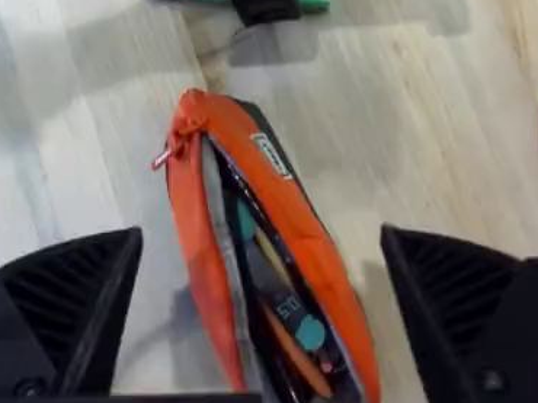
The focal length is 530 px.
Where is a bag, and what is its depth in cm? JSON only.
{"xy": [279, 307], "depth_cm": 34.6}
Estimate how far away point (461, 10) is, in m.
0.404
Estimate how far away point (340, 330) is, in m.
0.282
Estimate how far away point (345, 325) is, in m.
0.284
